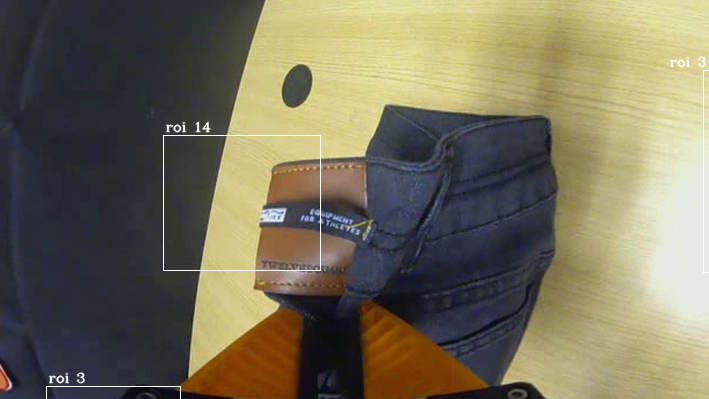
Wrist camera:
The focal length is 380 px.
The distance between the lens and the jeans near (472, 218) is 7.2 inches.
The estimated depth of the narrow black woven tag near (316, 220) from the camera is 5.2 inches.
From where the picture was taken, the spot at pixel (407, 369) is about 3.8 inches away.
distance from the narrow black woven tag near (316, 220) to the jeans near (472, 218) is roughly 3.5 inches
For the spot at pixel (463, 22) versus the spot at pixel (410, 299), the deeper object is the spot at pixel (463, 22).
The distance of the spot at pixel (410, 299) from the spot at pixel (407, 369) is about 3.3 inches.
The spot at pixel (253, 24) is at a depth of 19.6 inches.
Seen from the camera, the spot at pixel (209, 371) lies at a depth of 3.6 inches.
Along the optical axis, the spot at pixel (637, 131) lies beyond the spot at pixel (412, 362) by 3.7 inches.
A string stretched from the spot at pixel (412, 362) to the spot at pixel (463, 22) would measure 12.0 inches.
